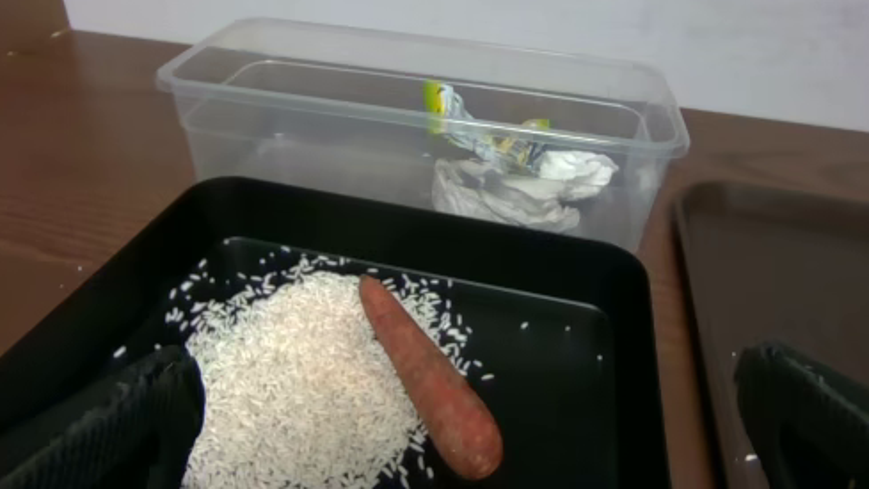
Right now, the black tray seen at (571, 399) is 21.2 centimeters from the gripper tips.
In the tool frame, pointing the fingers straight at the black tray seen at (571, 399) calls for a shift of 5.2 centimeters right and 15.4 centimeters down.
